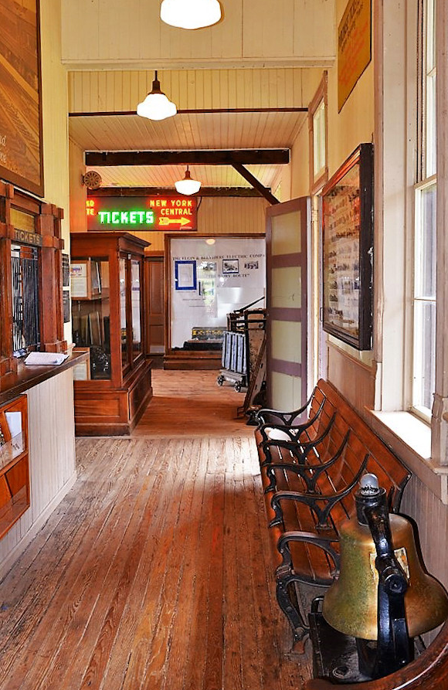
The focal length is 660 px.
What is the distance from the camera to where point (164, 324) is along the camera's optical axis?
1385 centimetres

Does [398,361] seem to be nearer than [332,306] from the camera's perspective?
Yes

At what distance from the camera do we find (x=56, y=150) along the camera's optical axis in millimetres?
5030

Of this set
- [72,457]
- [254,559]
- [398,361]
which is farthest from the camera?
[72,457]

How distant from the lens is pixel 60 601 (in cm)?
335

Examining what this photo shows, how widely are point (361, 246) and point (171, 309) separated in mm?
10128

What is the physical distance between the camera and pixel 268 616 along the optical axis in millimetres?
3186

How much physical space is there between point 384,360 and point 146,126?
5.43 m

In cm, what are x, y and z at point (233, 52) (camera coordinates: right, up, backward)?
(7, 216, -484)

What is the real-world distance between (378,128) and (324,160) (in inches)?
112

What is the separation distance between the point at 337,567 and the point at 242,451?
3752 millimetres

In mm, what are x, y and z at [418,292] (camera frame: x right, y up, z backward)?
(916, 248, -3097)

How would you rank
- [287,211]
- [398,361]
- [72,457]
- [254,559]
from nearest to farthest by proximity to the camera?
[398,361]
[254,559]
[72,457]
[287,211]

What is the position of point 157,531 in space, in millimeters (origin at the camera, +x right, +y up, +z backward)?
(-437, -1223, -4303)

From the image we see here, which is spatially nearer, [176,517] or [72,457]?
[176,517]

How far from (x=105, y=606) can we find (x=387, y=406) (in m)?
1.72

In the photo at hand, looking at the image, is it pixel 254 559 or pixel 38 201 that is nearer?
pixel 254 559

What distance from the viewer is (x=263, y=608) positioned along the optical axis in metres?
3.28

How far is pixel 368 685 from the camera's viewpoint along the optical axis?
1.45 metres

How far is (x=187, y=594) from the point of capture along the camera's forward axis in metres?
3.42

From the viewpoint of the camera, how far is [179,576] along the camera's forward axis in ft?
11.9

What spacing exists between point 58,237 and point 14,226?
868mm

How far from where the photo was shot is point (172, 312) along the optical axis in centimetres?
1336
